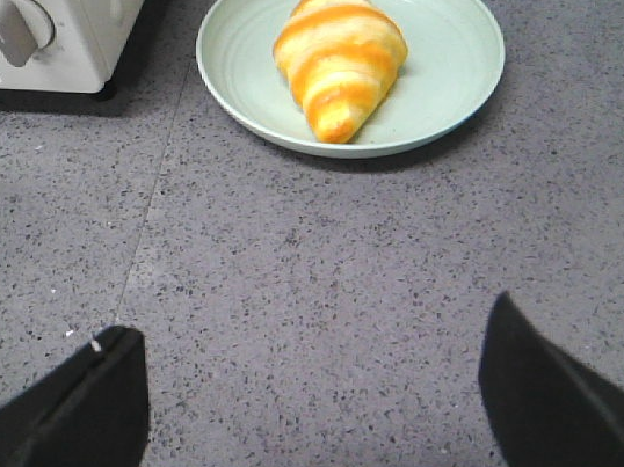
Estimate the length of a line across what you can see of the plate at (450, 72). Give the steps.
Physical size ≈ 19.2 cm
Edges: (196, 56), (503, 56)
Size in the image = 503 - 196 = 307 px
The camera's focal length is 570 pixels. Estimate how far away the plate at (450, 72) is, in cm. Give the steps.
Distance = focal length · physical size / size in the image = 570 · 19.2 / 307 = 35.6 cm
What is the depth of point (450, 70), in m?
0.38
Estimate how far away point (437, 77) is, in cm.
38.0
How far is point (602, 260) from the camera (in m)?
0.30
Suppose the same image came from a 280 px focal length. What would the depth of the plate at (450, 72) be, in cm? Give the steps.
Distance = focal length · physical size / size in the image = 280 · 19.2 / 307 = 17.5 cm
